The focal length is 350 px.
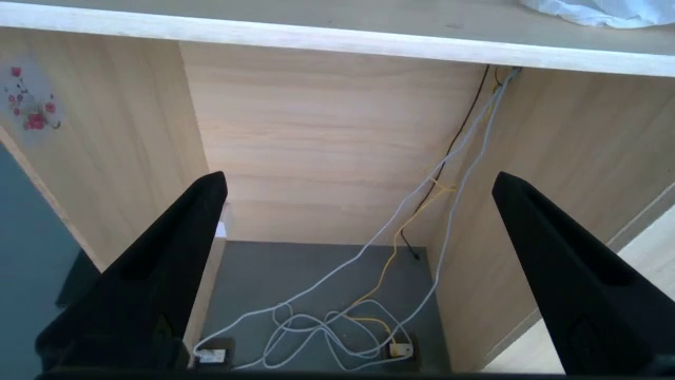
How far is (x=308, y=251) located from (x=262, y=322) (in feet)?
0.938

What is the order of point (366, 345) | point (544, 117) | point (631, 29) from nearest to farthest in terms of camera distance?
point (631, 29), point (544, 117), point (366, 345)

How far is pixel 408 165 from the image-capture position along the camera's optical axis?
3.351 feet

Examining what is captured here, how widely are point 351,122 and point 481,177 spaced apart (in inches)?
14.43

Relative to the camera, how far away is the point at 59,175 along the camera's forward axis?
1.458 ft

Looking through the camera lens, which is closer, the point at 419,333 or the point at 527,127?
the point at 527,127

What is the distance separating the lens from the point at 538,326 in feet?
2.307

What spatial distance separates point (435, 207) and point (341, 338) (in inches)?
19.96

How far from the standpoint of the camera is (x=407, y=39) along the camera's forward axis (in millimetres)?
232

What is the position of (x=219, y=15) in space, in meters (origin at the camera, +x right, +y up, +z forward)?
(-0.078, 0.122, 0.230)

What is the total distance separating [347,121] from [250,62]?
277 millimetres

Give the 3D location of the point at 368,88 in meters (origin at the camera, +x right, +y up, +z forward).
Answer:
(0.075, 0.270, 0.845)

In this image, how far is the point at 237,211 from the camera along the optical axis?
1149 mm

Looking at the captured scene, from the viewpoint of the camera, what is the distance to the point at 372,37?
23.1 cm

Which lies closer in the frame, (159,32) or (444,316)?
(159,32)

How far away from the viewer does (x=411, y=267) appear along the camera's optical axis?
1241mm

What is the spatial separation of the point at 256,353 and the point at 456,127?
85.8 cm

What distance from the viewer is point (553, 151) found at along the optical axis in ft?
2.154

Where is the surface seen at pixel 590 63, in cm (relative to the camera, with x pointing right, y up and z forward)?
(18.2, 9.8, 25.0)

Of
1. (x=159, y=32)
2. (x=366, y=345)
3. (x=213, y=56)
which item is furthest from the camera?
(x=366, y=345)

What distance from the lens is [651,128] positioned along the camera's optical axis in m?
0.477

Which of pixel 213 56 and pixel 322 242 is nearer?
pixel 213 56

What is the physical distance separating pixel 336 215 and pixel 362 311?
0.321 meters
